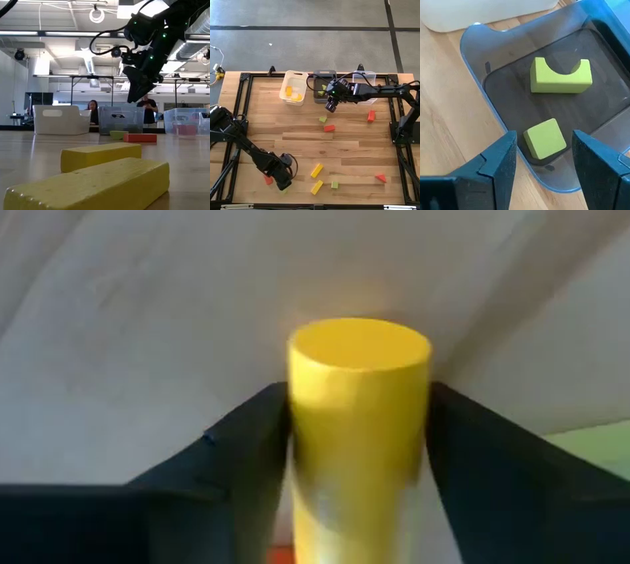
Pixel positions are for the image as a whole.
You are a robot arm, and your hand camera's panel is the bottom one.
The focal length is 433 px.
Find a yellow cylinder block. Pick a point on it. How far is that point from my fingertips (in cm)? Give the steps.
Where the fingertips would meet: pixel (362, 404), depth ≈ 11.0 cm
Yellow cylinder block: pixel (356, 412), depth ≈ 8.3 cm
Ahead = object depth - fingertip depth = 8.3 - 11.0 = -2.7 cm
Right of the fingertips ≈ -0.4 cm
Down from the fingertips ≈ -0.3 cm
Total distance = √(ahead² + right² + down²) = √((-2.7)² + (-0.4)² + (-0.3)²) = 2.7 cm
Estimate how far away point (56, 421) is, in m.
0.107
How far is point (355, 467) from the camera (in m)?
0.088
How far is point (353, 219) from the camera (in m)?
0.098
